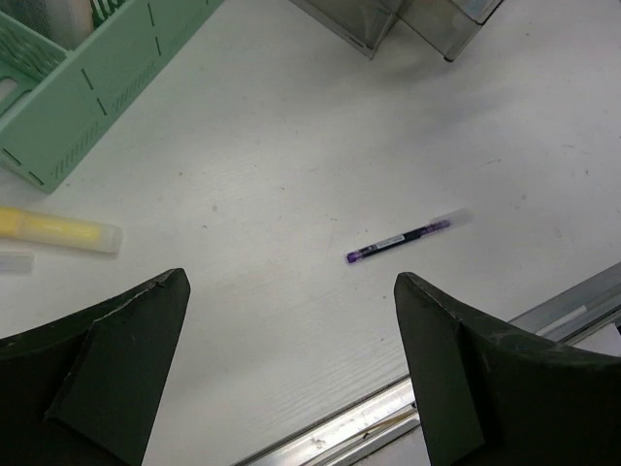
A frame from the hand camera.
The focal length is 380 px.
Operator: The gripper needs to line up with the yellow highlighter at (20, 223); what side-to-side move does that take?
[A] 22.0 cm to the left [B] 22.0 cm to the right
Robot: [A] 22.0 cm to the left
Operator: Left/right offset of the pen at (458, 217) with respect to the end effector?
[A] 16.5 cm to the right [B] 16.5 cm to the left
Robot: [A] 16.5 cm to the right
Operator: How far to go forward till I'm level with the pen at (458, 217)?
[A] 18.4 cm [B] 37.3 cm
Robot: [A] 18.4 cm
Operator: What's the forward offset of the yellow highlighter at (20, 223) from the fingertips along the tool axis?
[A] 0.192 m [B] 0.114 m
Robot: [B] 0.114 m
